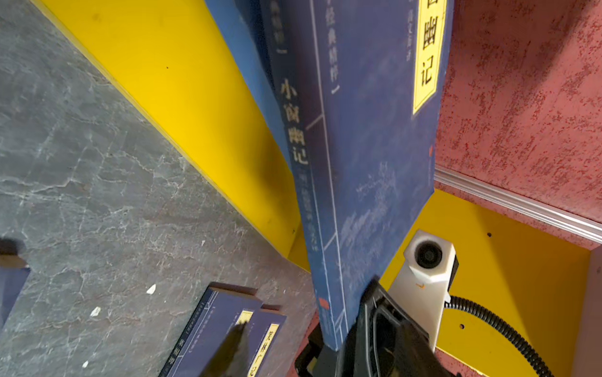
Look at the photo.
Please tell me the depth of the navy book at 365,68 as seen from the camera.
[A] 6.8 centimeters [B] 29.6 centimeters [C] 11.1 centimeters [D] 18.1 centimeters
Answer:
C
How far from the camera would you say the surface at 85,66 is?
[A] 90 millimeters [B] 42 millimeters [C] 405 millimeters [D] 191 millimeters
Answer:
D
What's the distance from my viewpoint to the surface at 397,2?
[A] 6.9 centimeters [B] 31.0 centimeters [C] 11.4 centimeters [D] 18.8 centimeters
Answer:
C
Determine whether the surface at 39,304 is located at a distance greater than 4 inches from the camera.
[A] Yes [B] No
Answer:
A
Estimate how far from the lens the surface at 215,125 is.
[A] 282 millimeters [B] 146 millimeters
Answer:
A
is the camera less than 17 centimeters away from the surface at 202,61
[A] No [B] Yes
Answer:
A
